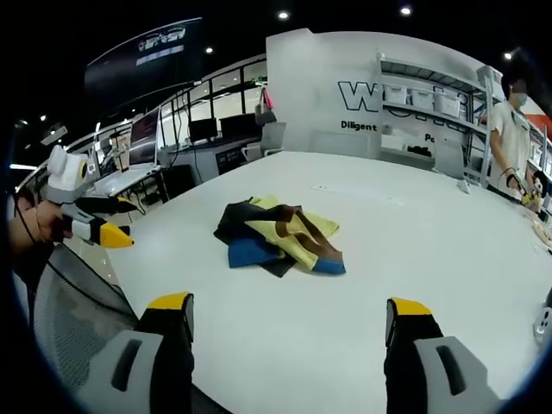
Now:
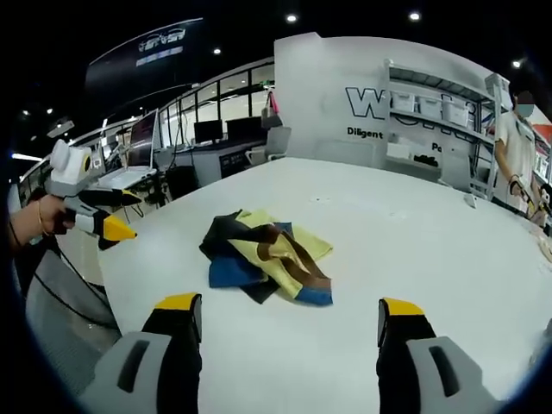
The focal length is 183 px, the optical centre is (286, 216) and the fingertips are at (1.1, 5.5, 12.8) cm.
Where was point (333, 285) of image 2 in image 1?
[344, 257]
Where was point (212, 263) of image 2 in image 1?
[230, 246]
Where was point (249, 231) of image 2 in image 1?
[265, 212]
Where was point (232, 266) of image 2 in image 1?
[251, 245]
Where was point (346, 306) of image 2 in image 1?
[357, 277]
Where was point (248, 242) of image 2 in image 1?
[266, 222]
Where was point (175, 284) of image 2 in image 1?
[193, 269]
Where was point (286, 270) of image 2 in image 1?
[302, 245]
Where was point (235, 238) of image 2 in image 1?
[251, 219]
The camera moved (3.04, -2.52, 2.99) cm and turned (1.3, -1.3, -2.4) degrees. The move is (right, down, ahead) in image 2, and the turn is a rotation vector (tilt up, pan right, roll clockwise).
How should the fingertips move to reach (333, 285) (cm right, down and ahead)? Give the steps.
In image 1: (344, 257)
Lens distortion: too large to triangulate
Estimated depth ≈ 26.6 cm
Right of the camera ≈ 7.3 cm
Down from the camera ≈ 11.0 cm
From the fingertips = (right, down, depth) - fingertips = (7.3, 11.0, 26.6) - (1.1, 5.5, 12.8) = (6.2, 5.5, 13.8) cm
Would the fingertips close on that exact spot? no
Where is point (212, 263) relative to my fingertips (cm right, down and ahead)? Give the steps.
In image 1: (230, 246)
Lens distortion: too large to triangulate
Estimated depth ≈ 28.6 cm
Right of the camera ≈ -12.7 cm
Down from the camera ≈ 8.1 cm
From the fingertips = (right, down, depth) - fingertips = (-12.7, 8.1, 28.6) - (1.1, 5.5, 12.8) = (-13.8, 2.6, 15.8) cm
Would the fingertips close on that exact spot? no
